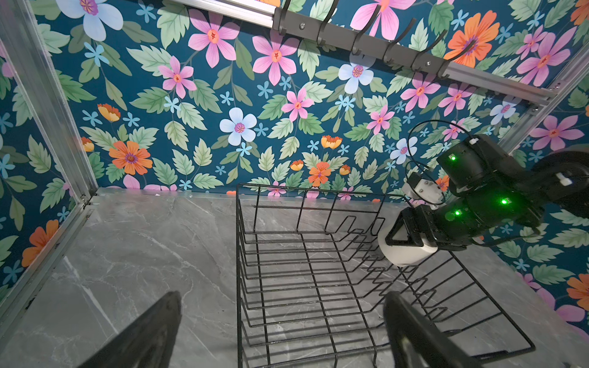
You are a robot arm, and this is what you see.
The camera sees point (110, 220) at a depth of 0.44 m.
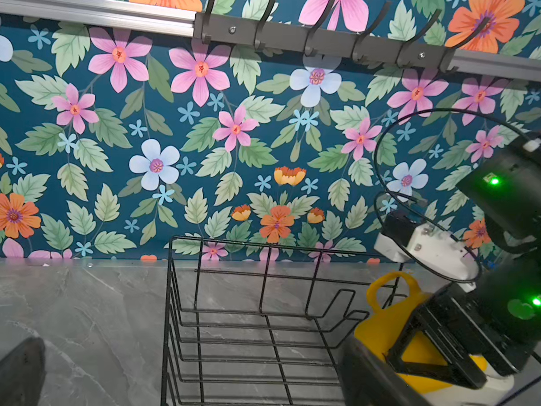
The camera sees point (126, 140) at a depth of 0.45 m.
